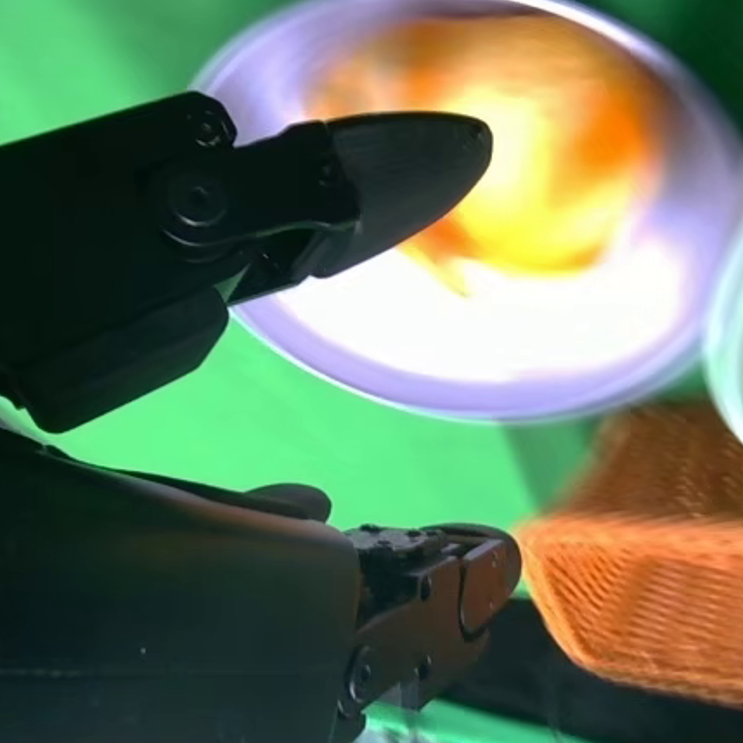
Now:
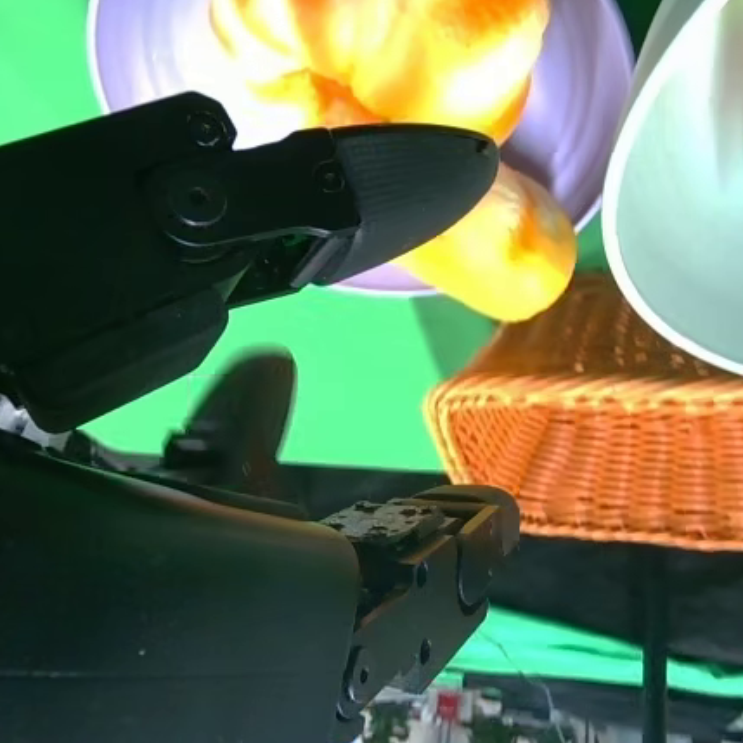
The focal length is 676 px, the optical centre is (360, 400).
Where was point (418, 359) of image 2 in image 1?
[507, 485]
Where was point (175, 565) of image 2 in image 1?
on the gripper
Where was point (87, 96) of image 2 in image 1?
hidden
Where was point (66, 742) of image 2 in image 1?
on the gripper
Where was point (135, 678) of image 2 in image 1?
on the gripper
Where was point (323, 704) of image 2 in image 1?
on the gripper
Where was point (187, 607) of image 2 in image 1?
on the gripper
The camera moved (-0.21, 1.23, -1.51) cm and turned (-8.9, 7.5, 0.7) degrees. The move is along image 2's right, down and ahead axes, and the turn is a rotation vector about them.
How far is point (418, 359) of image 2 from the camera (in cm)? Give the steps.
Same point in image 1: (507, 485)
Lens distortion: small
Without the rotation = (507, 485) rotated by (8.9, -7.5, -0.7) degrees = (416, 378)
Parallax in y = 378 − 359 = 19 px
Pixels from centre = 378 − 400 = -22 px
Depth = (focal length × move down − pixels from centre × move ahead) ÷ parallax = (676 × 1.23 − (-22) × (-1.51)) ÷ 19 = (831.48 − 33.22) ÷ 19 = 798.26 ÷ 19 = 42.0 cm
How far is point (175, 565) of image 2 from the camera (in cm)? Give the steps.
Same point in image 1: it moves with the camera, so can't triangulate
Depth by eye ≈ 6.4 cm
